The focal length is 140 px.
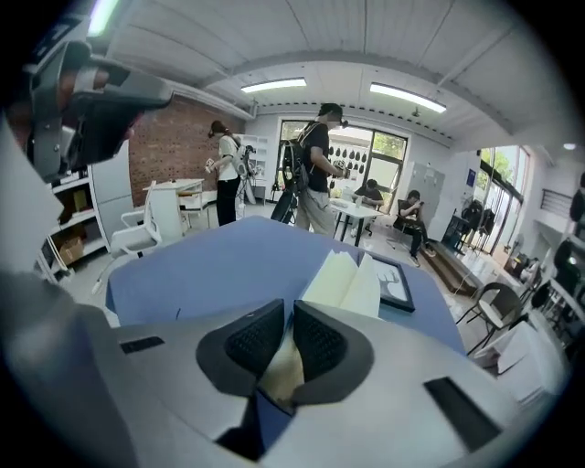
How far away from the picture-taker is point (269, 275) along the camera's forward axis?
316 millimetres

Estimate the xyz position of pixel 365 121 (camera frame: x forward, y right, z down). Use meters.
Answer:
(2.689, 1.861, -2.819)

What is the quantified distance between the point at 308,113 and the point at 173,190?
3719 millimetres

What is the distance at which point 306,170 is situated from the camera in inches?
42.65

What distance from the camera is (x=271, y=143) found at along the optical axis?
3739mm

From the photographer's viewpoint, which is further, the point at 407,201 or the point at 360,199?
the point at 407,201

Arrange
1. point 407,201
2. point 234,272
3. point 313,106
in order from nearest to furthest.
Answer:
1. point 234,272
2. point 407,201
3. point 313,106

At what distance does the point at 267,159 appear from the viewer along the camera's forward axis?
12.394 ft

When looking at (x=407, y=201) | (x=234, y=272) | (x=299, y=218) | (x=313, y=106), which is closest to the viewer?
(x=234, y=272)

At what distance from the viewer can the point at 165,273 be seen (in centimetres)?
25.5

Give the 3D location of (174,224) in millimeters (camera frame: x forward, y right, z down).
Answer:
(1722, -1764, -126)

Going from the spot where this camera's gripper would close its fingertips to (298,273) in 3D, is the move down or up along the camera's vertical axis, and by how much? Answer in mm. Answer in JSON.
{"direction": "down", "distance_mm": 49}

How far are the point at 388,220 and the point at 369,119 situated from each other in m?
2.62

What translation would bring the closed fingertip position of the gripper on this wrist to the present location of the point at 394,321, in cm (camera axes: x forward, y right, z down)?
(11.3, 22.1, 13.1)

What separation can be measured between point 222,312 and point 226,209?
1778 mm

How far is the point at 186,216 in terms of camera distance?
6.400 ft

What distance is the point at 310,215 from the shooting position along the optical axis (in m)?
1.30

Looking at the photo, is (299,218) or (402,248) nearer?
(299,218)

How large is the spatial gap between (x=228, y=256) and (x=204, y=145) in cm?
376.5

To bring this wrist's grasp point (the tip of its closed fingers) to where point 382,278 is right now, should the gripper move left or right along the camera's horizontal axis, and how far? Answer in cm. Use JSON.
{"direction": "right", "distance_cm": 25.5}

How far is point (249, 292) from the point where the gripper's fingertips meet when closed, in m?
0.19

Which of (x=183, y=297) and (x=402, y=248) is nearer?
(x=183, y=297)

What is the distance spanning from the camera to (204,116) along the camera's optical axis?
2.39 metres

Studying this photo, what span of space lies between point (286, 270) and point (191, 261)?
24.8cm

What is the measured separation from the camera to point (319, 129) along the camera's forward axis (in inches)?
36.79

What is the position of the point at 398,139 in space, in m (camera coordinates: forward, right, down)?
(2.680, 2.790, -2.445)

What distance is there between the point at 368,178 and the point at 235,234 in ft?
13.15
